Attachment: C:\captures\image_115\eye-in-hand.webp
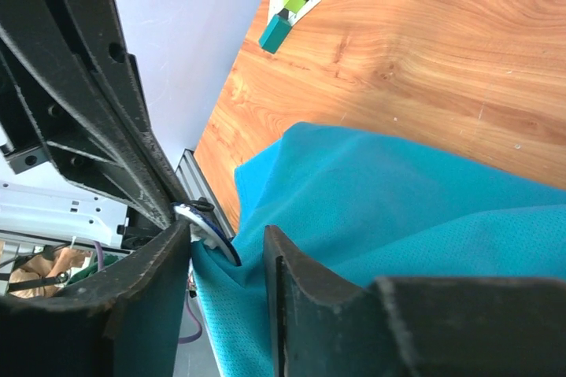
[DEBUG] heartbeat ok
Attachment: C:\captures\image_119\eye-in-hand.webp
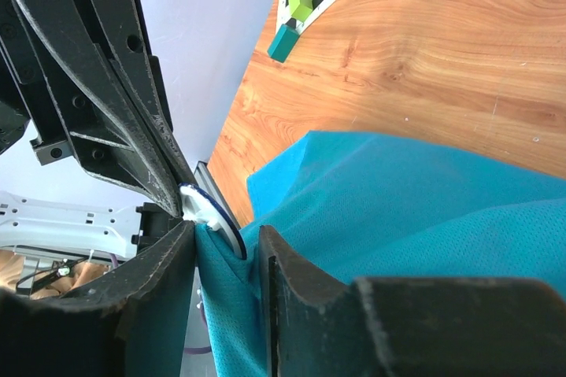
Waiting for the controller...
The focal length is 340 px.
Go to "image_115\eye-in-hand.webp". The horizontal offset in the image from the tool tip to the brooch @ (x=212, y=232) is 0.5 centimetres left.
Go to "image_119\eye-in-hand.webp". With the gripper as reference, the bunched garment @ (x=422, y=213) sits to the right.
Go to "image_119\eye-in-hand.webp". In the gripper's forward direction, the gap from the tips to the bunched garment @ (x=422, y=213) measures 5.6 centimetres.
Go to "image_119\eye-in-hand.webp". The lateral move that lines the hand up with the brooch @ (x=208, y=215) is 0.7 centimetres left.
